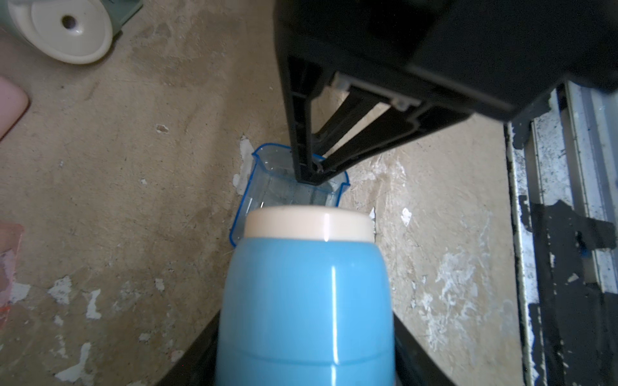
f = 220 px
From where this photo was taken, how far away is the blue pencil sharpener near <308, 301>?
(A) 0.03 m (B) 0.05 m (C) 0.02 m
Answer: B
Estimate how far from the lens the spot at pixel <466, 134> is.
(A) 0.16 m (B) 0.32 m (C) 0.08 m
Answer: A
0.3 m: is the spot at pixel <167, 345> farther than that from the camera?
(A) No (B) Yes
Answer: A
